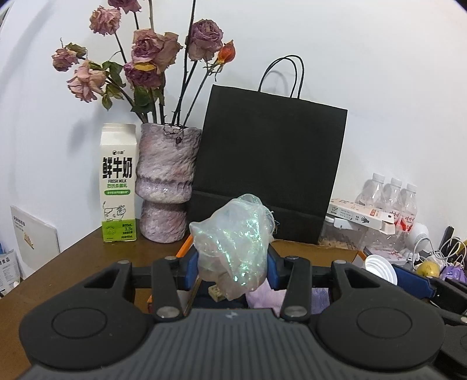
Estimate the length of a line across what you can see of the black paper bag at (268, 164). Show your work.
Physical span ≈ 24.7 cm
Edges: (199, 151), (335, 178)
Apparent span = √((335 − 199)² + (178 − 151)²) = 139 px
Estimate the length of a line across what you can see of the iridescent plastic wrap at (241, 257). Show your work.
Physical span ≈ 5.5 cm
Edges: (219, 208), (255, 289)
Apparent span = √((255 − 219)² + (289 − 208)²) = 89 px
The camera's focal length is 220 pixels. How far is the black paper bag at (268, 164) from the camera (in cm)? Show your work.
Depth = focal length × physical span / apparent span = 220 × 24.7 / 139 = 39.1 cm
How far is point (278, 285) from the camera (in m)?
0.10
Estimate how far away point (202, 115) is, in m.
0.47
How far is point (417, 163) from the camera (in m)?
0.43
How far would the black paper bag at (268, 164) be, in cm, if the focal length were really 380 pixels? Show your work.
Depth = focal length × physical span / apparent span = 380 × 24.7 / 139 = 67.5 cm
